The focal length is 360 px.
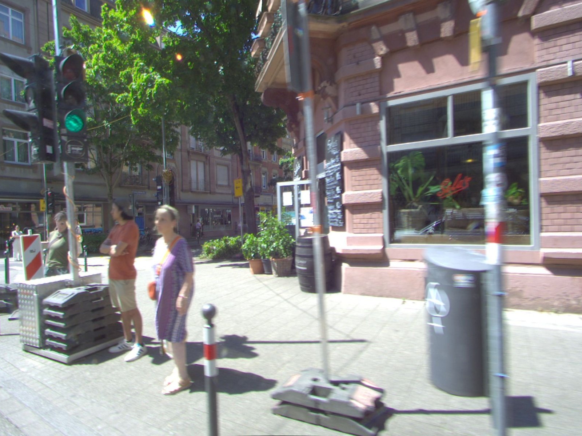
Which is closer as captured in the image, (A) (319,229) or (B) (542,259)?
(B) (542,259)

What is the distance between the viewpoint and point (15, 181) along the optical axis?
20.6 metres

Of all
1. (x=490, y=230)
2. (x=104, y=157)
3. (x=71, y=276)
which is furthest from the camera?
(x=104, y=157)

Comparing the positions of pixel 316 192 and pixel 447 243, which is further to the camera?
pixel 316 192

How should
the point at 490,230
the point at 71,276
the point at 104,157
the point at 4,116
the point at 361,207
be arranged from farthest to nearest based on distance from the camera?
the point at 104,157 > the point at 361,207 > the point at 490,230 > the point at 71,276 > the point at 4,116

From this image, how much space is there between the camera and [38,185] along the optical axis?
21.7 m

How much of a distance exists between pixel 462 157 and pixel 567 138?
4050mm

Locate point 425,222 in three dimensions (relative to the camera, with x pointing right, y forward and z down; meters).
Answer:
(2.41, 6.52, 0.09)

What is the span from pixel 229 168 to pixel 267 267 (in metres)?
31.0

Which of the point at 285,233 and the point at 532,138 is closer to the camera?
the point at 532,138

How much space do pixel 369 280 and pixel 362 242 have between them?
2.01 feet

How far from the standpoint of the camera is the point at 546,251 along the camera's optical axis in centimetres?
480

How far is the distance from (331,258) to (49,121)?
186 inches

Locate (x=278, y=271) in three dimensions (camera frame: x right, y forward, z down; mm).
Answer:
(-287, 8077, 1168)

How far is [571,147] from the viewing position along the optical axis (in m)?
4.73

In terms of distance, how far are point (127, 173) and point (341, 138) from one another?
24.6 m

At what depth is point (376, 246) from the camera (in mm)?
5957

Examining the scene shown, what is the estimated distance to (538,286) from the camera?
480 cm

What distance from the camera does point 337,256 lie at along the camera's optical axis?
627 centimetres

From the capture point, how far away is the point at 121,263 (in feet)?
12.9

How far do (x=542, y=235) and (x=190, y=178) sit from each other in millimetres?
30996

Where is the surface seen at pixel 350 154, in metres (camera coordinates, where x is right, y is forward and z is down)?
(1.00, 6.11, -1.03)

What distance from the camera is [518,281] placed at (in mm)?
4927
